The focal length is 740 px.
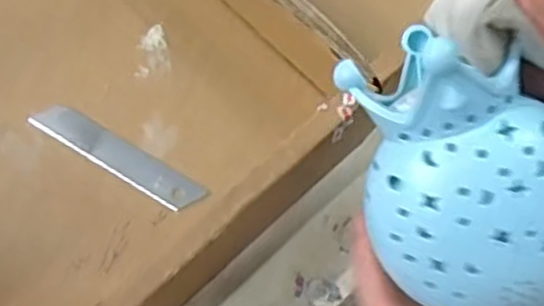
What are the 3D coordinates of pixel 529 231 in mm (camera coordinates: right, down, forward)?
(81, 25, 233)

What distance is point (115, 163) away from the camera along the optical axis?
379 millimetres

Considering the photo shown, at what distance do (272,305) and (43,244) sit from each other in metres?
0.119

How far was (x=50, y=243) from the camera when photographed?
37.1cm

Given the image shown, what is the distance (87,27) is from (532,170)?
0.871ft

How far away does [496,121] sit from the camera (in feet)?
0.771

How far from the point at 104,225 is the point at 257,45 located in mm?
122

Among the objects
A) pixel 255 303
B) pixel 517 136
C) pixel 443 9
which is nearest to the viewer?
pixel 517 136

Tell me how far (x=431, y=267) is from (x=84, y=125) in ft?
0.704

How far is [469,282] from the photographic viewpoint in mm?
240

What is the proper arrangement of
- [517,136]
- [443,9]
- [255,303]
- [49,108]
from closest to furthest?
[517,136] < [443,9] < [255,303] < [49,108]

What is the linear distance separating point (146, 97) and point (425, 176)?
195mm

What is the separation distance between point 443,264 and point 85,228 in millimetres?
199

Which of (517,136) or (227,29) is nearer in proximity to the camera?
(517,136)

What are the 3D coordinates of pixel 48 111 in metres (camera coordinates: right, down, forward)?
(-0.118, -0.022, 0.390)

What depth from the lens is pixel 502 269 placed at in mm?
237

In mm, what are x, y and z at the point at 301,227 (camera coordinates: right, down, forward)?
(15, 37, 366)

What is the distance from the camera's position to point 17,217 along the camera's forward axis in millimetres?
378

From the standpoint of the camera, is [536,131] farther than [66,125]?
No

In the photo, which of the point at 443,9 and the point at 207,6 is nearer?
the point at 443,9

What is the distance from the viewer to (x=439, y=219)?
23.6 centimetres

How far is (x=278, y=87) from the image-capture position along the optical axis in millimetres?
383

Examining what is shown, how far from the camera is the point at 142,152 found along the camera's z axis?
38.0 cm
